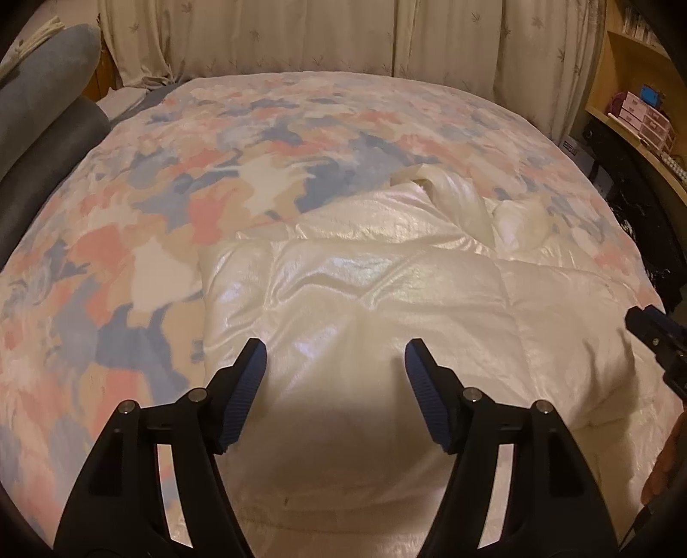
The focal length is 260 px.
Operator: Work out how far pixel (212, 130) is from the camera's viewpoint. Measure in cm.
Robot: 49.5cm
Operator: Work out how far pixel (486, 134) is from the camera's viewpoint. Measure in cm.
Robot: 60.1cm
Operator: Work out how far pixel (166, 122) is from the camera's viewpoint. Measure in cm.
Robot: 54.1cm
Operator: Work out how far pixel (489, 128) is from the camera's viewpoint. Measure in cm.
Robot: 64.3cm
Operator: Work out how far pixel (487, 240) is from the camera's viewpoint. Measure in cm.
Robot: 29.1cm
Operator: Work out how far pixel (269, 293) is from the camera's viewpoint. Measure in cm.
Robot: 17.9cm
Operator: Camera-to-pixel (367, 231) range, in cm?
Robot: 27.0cm
